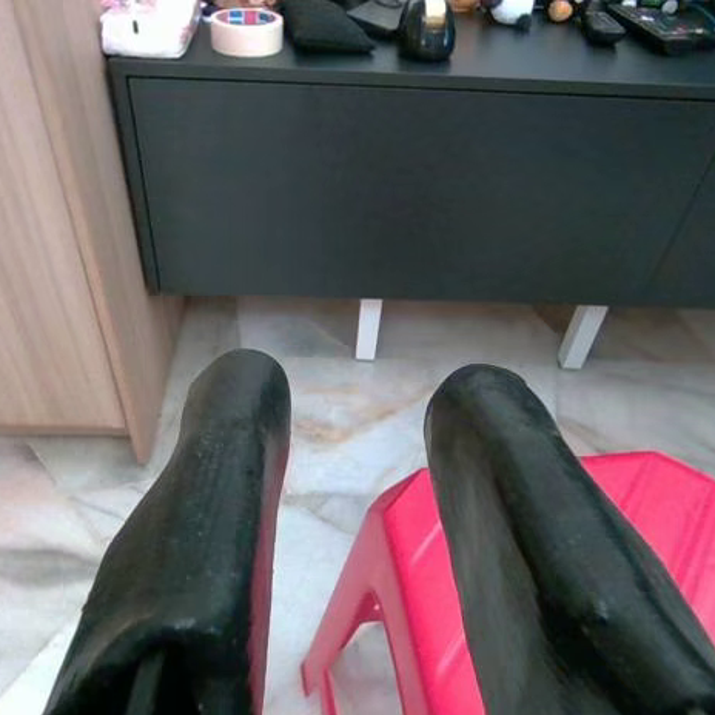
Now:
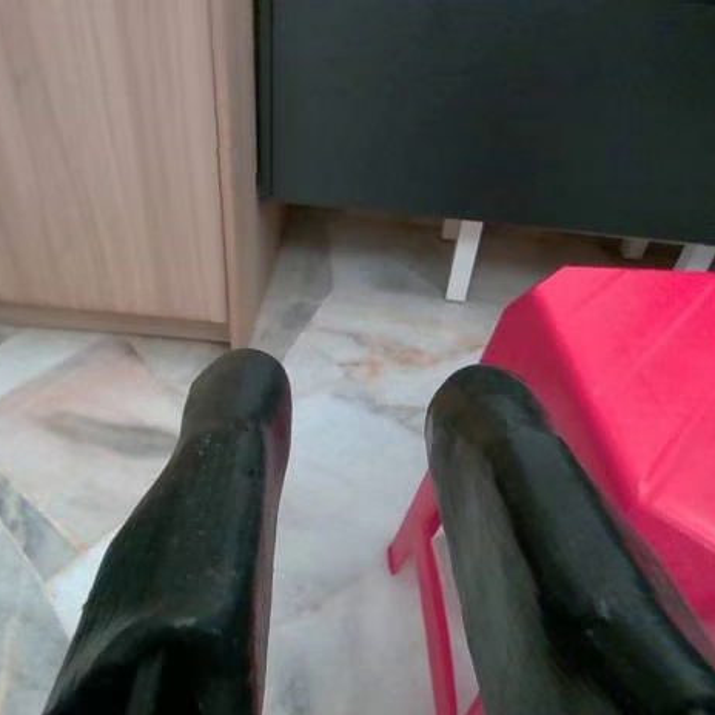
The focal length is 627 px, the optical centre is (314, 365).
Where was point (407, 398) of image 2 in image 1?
[318, 483]
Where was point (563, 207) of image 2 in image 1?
[457, 282]
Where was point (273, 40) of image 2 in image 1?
[139, 145]
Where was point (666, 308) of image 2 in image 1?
hidden
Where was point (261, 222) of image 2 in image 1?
[154, 311]
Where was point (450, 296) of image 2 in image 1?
[360, 355]
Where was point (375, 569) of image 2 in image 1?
[289, 690]
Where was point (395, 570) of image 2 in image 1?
[308, 690]
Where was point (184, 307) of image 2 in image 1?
[78, 416]
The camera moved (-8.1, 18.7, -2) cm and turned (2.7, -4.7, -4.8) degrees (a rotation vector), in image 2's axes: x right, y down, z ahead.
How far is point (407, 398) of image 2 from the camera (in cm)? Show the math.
Match in image 1: (318, 483)
Lens distortion: small
Without the rotation = (318, 483) rotated by (-2.7, 4.7, 4.8) degrees = (359, 516)
Shift in y = 516 − 398 = 118 px
Pixels from centre = 516 − 365 = 151 px
Depth = (focal length × move down − pixels from centre × move ahead) / shift = (627 × 18.7 − 151 × (-2)) / 118 = (11724.9 − (-302)) / 118 = 12026.9 / 118 = 101.9 cm
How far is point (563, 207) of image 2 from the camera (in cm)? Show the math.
Match in image 1: (457, 282)
Lens distortion: small
Without the rotation = (457, 282) rotated by (-2.7, 4.7, 4.8) degrees = (517, 325)
Shift in y = 325 − 207 = 118 px
Pixels from centre = 325 − 365 = -40 px
Depth = (focal length × move down − pixels from centre × move ahead) / shift = (627 × 18.7 − (-40) × (-2)) / 118 = (11724.9 − 80) / 118 = 11644.9 / 118 = 98.7 cm
